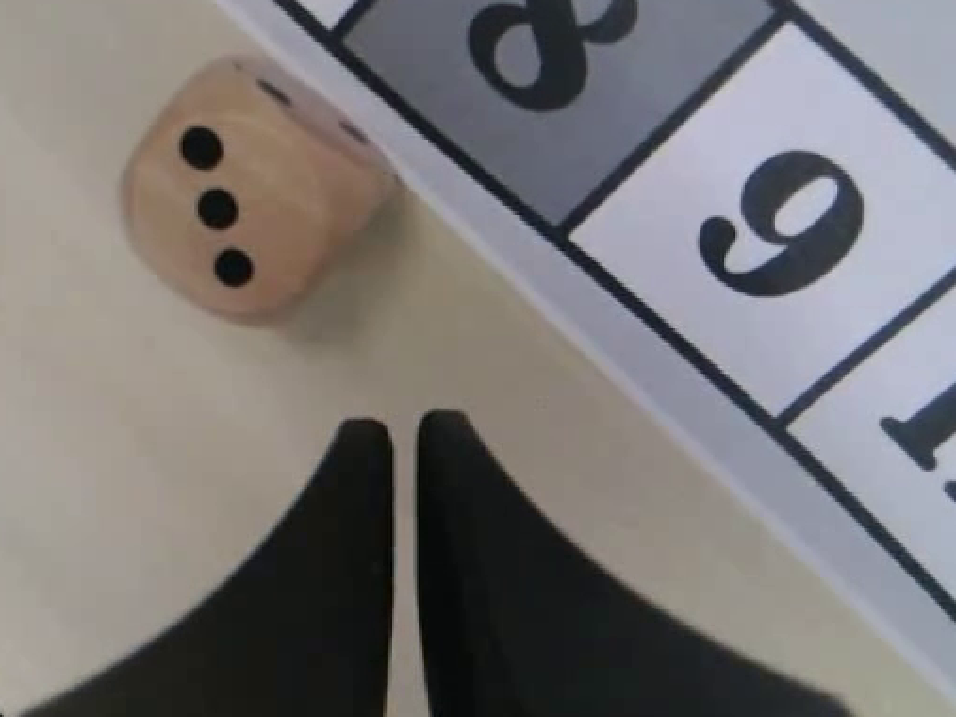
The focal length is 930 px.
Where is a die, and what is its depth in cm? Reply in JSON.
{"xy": [257, 191], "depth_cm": 12.1}
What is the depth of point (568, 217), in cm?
14.5
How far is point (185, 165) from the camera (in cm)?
12.2
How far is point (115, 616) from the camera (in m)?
0.172
